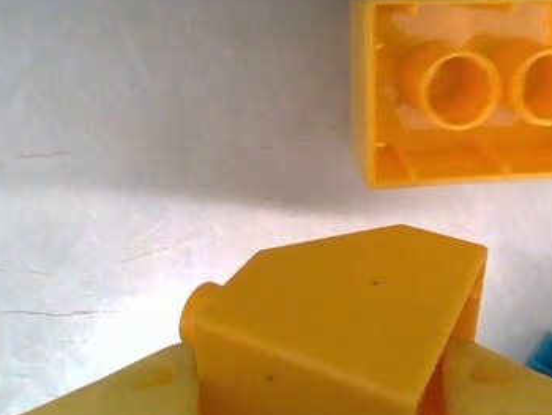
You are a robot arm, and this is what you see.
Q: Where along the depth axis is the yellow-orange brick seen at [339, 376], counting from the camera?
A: 73 mm
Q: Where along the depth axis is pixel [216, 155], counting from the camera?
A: 124 mm
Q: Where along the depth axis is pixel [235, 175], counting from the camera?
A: 126 mm
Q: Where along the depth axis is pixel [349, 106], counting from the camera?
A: 121 mm
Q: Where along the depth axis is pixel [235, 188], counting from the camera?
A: 127 mm
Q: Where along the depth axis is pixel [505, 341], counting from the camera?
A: 141 mm
